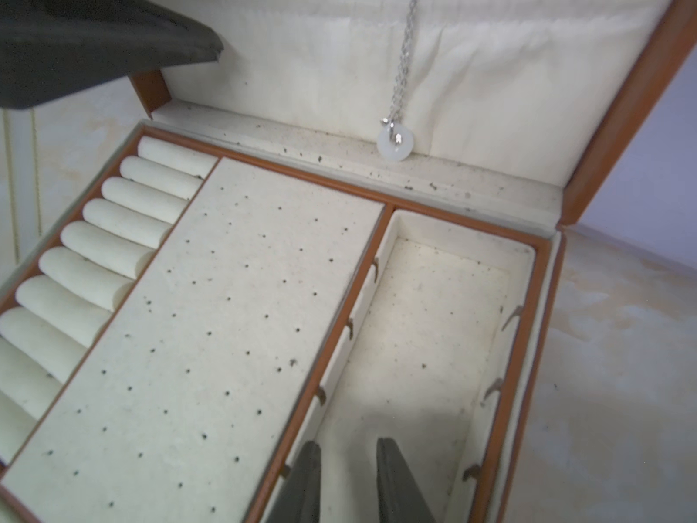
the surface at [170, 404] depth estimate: 0.105 meters
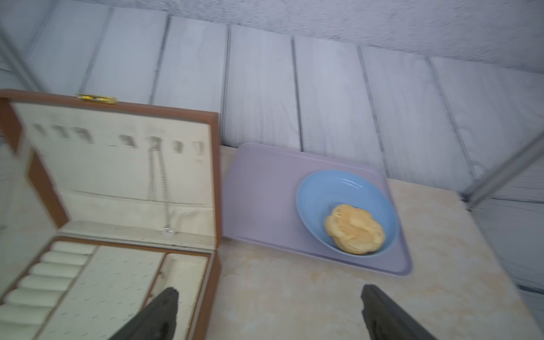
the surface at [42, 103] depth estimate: 0.190 meters
